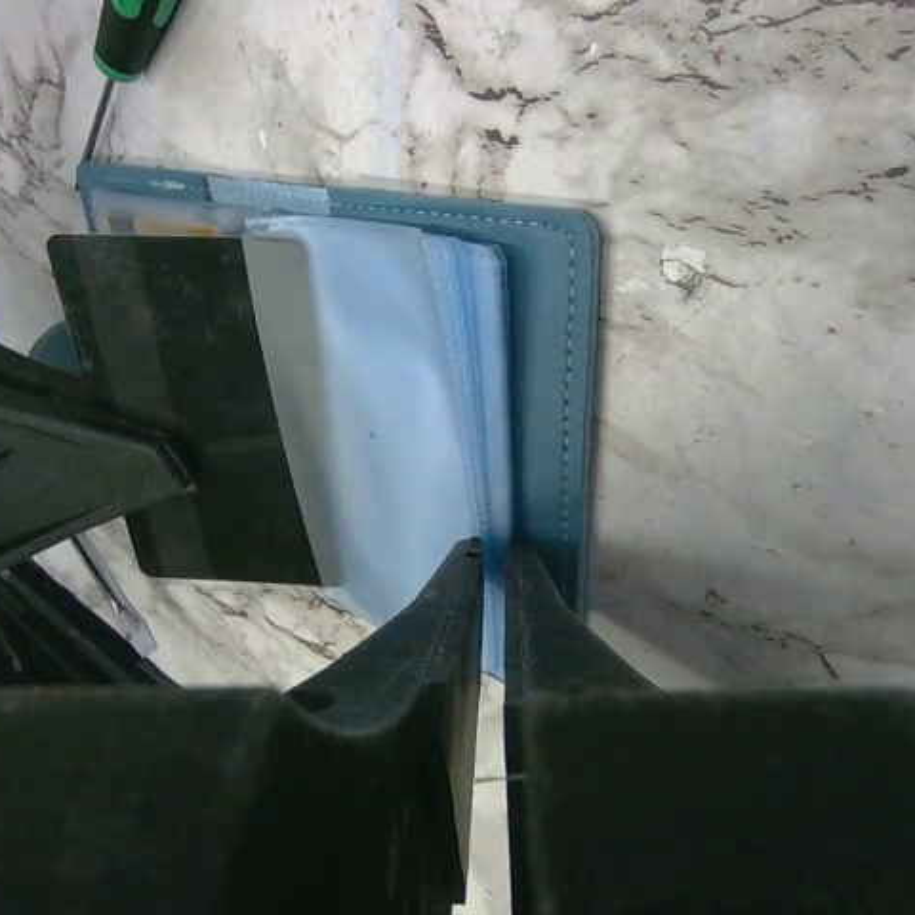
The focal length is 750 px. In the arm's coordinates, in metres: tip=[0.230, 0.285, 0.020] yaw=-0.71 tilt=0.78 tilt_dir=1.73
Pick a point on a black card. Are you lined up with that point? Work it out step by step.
Black card: pixel (161, 313)
Where the gripper would land if lowered straight down: (499, 560)
Gap right in the picture: about -0.071 m
Gap up in the picture: about 0.046 m
Picture right, in the arm's axes = (cos(yaw), sin(yaw)) = (cos(-0.71), sin(-0.71)) = (0.758, -0.652)
Picture up, in the arm's axes = (-sin(yaw), cos(yaw)) = (0.652, 0.758)
Move = gap right * picture right + gap up * picture up = -0.071 * (0.758, -0.652) + 0.046 * (0.652, 0.758) = (-0.024, 0.081) m
Target = tip + move = (0.230, 0.285) + (-0.024, 0.081) = (0.206, 0.366) m
Length of the move = sqrt((-0.024)^2 + 0.081^2) = 0.084 m
Lined up (within 0.02 m)? 0.084 >= 0.02, so no
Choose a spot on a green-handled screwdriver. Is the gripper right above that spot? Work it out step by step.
Green-handled screwdriver: pixel (134, 42)
Where the gripper would land if lowered straight down: (499, 560)
Gap right in the picture: about -0.095 m
Gap up in the picture: about 0.099 m
Picture right, in the arm's axes = (cos(yaw), sin(yaw)) = (cos(-0.71), sin(-0.71)) = (0.758, -0.652)
Picture up, in the arm's axes = (-sin(yaw), cos(yaw)) = (0.652, 0.758)
Move = gap right * picture right + gap up * picture up = -0.095 * (0.758, -0.652) + 0.099 * (0.652, 0.758) = (-0.007, 0.137) m
Target = tip + move = (0.230, 0.285) + (-0.007, 0.137) = (0.223, 0.422) m
Length of the move = sqrt((-0.007)^2 + 0.137^2) = 0.137 m
Lined up (within 0.02 m)? 0.137 >= 0.02, so no
